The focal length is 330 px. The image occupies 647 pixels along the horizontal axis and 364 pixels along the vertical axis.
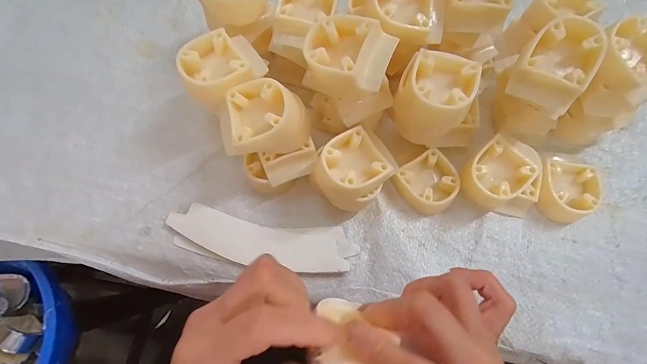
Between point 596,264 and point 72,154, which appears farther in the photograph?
point 72,154

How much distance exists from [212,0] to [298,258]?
0.224 metres

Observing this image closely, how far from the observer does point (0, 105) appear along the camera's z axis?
1.069ft

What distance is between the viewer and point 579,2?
11.46 inches

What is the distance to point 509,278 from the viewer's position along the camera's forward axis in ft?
0.907

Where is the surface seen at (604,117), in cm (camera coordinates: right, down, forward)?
(23.7, -5.5, 27.9)

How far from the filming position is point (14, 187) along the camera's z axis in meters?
0.302

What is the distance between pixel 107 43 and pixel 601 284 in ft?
1.704

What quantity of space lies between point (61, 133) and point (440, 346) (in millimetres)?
369

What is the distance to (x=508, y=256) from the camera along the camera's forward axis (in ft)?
0.927

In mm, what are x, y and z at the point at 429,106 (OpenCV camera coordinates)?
(73, -52, 228)

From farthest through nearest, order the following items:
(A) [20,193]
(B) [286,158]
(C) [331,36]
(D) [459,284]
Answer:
(A) [20,193], (B) [286,158], (C) [331,36], (D) [459,284]

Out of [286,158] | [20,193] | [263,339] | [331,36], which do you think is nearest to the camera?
[263,339]

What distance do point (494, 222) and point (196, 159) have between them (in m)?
0.276

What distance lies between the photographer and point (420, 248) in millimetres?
285

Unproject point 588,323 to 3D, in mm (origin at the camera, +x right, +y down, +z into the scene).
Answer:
(214, 114, 267)

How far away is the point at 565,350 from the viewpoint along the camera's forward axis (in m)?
0.261

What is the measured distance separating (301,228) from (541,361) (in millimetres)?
223

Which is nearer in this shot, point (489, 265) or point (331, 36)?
point (331, 36)

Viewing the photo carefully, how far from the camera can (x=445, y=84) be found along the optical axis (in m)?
0.240

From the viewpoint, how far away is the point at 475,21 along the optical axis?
0.859 feet

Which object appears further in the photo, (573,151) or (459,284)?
(573,151)

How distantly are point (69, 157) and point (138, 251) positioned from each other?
0.378 feet
